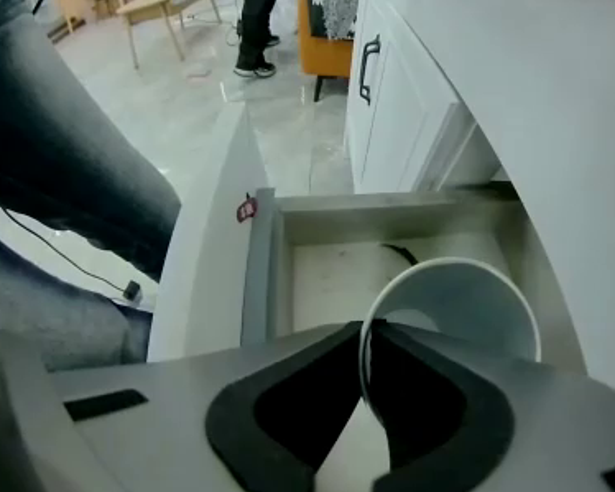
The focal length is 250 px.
the point at (451, 53) camera range:
5in
the point at (193, 43) camera range:
62in
closest to lens, the point at (189, 157) or the point at (250, 333):
the point at (250, 333)
the point at (489, 193) depth value:
7in
